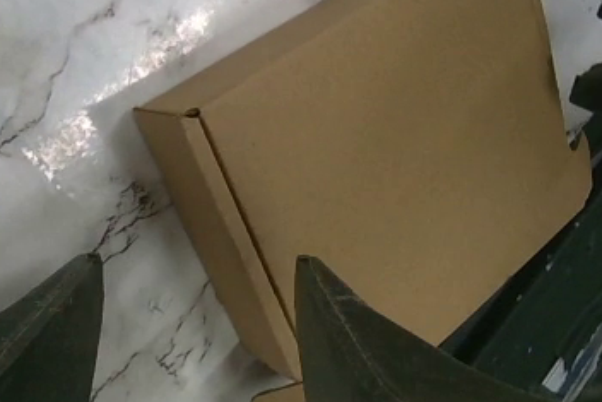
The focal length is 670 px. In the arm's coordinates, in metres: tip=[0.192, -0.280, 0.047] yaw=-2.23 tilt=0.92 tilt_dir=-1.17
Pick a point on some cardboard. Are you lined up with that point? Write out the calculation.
Cardboard: at (382, 139)
Going straight down, the gripper lands at: (131, 245)
Error right in the image ≈ 0.060 m
Error up in the image ≈ 0.027 m
Image right, in the arm's axes = (cos(yaw), sin(yaw)) = (cos(-2.23), sin(-2.23)) = (-0.612, -0.790)
Image up, in the arm's axes = (-sin(yaw), cos(yaw)) = (0.790, -0.612)
Move = error right × image right + error up × image up = 0.060 × (-0.612, -0.790) + 0.027 × (0.790, -0.612) = (-0.015, -0.064) m
Target = tip + move = (0.192, -0.280) + (-0.015, -0.064) = (0.177, -0.344) m
Length of the move = √((-0.015)² + (-0.064)²) = 0.066 m
Lined up (within 0.02 m)? 0.066 ≥ 0.02, so no
